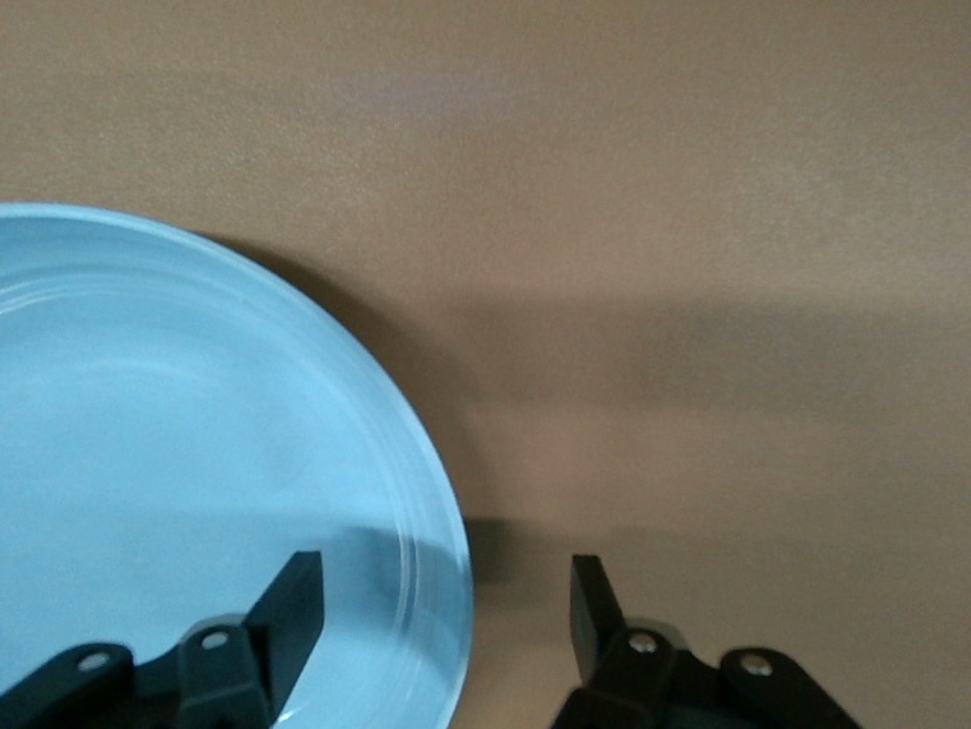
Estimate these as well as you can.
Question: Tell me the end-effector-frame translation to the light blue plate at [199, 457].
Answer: left by 71 millimeters, then up by 34 millimeters, then forward by 6 millimeters

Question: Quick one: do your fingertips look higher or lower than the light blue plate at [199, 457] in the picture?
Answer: lower

